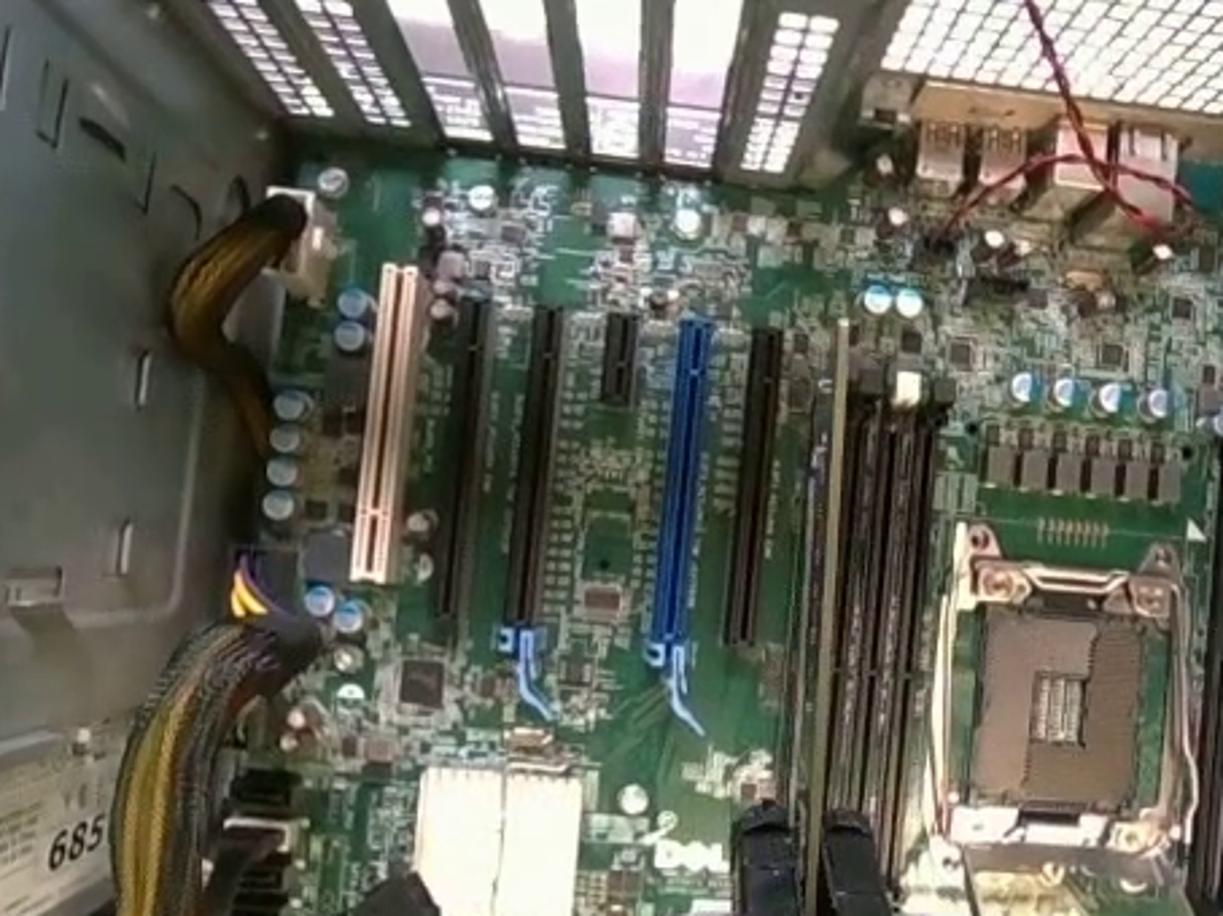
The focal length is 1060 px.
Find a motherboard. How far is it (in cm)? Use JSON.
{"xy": [685, 502], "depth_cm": 29.5}
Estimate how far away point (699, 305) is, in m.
0.31
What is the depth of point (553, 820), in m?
0.29
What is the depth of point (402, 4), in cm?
22.6
